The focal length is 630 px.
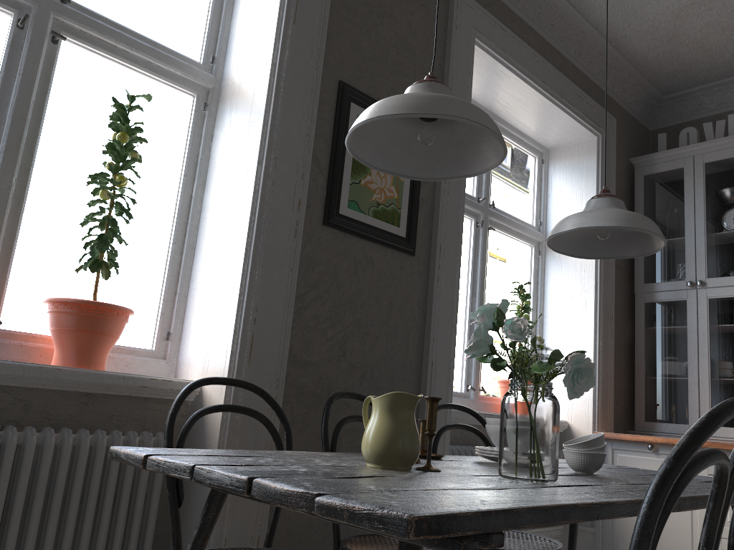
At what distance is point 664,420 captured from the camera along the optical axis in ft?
13.0

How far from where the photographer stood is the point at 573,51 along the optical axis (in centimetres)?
406

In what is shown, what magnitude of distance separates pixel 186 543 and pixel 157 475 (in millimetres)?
250

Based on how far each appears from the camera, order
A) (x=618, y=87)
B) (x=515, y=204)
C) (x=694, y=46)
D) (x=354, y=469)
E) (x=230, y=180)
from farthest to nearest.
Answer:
(x=515, y=204), (x=618, y=87), (x=694, y=46), (x=230, y=180), (x=354, y=469)

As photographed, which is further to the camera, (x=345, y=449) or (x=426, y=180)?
(x=345, y=449)

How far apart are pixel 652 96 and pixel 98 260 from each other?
159 inches

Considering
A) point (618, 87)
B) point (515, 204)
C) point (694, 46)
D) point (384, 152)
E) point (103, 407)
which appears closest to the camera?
point (384, 152)

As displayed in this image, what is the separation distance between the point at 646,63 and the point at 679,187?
0.87 metres

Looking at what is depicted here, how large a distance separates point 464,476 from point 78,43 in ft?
6.57

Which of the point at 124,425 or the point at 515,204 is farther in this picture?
the point at 515,204

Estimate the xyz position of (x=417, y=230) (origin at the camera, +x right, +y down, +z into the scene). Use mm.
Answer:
(104, -198, 2850)

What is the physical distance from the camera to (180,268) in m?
2.43

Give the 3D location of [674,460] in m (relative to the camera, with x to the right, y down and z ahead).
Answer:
(0.35, 0.23, 0.80)

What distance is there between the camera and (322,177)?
8.13 ft

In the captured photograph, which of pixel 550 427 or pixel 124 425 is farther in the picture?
pixel 124 425

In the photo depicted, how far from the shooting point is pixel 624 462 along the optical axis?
11.9 feet

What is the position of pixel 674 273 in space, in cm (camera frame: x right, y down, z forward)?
(182, -1, 412)

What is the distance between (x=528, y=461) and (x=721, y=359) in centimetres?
296

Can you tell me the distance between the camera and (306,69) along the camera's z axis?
2435 millimetres

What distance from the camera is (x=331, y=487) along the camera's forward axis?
0.98 m

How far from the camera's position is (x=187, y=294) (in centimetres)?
242

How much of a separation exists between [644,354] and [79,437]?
135 inches

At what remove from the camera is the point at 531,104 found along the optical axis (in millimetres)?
3866
